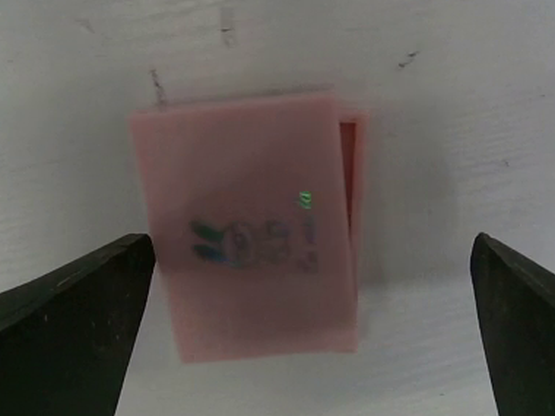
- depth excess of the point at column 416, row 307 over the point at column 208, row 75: 1 inch
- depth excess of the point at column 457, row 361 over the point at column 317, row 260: 1 inch
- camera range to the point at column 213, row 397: 7 inches
